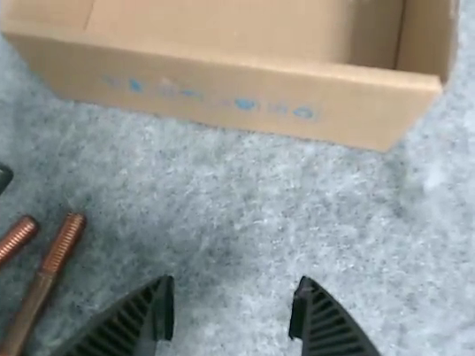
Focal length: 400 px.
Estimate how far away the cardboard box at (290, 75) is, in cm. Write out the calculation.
True span ≈ 15.4 cm
Opposite edges: (37, 75), (448, 75)
Span in the image = 448 - 37 = 411 px
Distance from the camera = focal length × true span / span in the image = 400 × 15.4 / 411 = 15.0 cm
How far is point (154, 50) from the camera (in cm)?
13.4
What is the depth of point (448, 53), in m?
0.13
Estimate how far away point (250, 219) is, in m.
0.17
